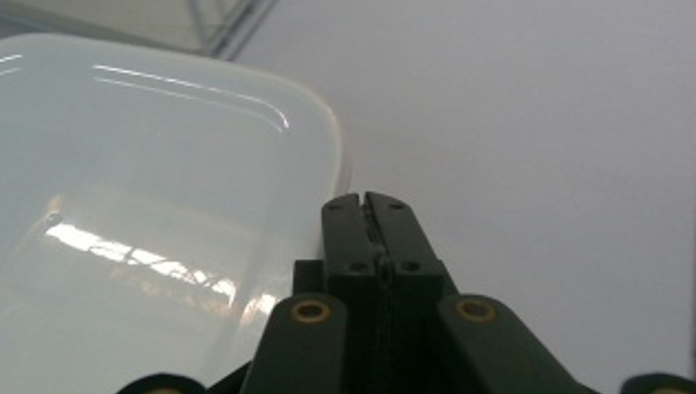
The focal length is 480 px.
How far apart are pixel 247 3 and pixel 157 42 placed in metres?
0.046

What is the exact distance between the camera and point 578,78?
0.217 meters

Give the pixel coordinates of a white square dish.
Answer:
(75, 252)

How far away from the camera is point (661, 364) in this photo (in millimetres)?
155

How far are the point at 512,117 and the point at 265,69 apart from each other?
11.0 cm

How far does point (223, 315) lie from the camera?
6.41 inches

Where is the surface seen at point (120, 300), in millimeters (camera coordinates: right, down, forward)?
(-81, 37, 165)

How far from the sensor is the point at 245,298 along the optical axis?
166 millimetres

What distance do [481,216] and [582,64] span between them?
9.5 cm

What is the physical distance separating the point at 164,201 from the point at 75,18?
0.360 feet

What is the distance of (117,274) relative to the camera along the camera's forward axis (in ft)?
0.558

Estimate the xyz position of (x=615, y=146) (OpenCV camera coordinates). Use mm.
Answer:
(107, -20, 198)

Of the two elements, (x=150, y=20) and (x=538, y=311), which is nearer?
(x=538, y=311)

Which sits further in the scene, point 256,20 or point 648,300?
point 256,20

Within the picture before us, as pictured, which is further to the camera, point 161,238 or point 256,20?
point 256,20

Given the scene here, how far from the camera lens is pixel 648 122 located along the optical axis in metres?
0.204

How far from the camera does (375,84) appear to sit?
0.706 ft

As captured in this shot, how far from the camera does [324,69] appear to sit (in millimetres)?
220
